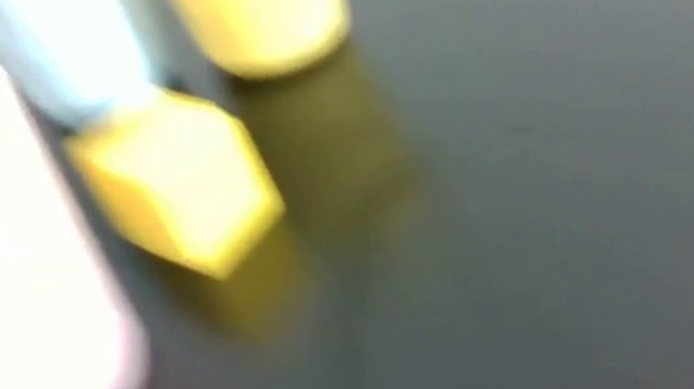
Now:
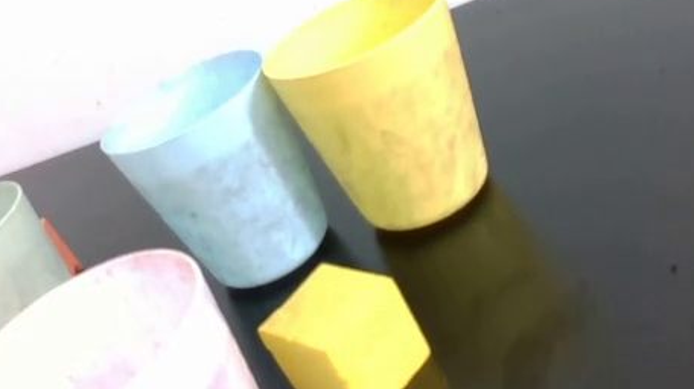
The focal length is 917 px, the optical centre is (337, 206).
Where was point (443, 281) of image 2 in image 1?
[299, 133]
